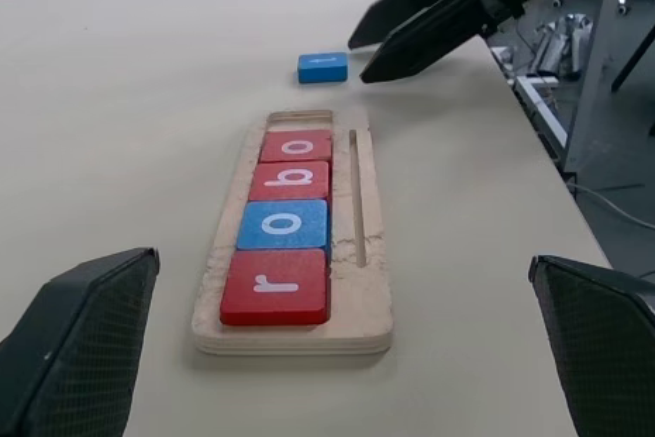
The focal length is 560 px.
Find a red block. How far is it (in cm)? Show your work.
Pixel: (273, 286)
Opposite edges: (226, 287), (327, 287)
Apparent span = 327 - 226 = 101 px
Actual span ≈ 3.2 cm
Distance from the camera = focal length × actual span / apparent span = 560 × 3.2 / 101 = 17.7 cm
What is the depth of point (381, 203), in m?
0.23
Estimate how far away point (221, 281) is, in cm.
18.4
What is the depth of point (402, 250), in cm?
20.5
